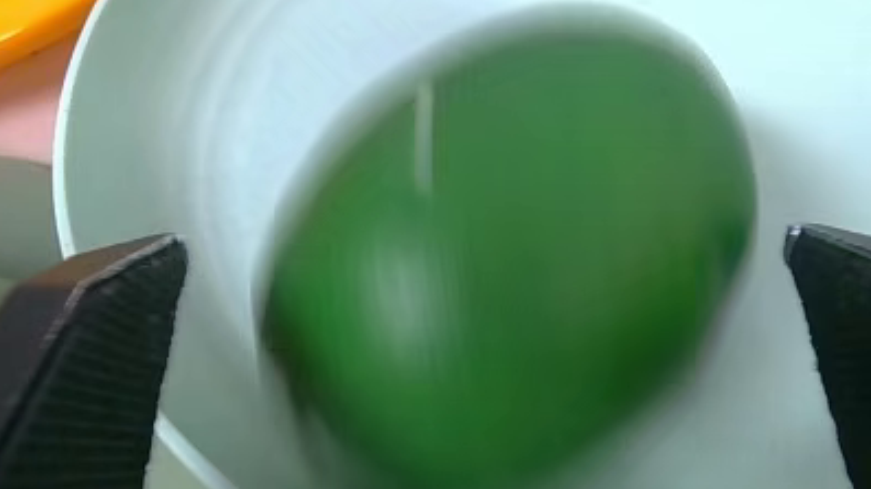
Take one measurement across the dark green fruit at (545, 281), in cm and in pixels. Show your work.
Actual span ≈ 5.2 cm
Opposite edges: (371, 112), (661, 393)
Span in the image = sqrt((661 - 371)^2 + (393 - 112)^2) = 404 px
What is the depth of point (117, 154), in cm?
14.9
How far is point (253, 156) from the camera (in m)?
0.17
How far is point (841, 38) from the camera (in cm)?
16.7
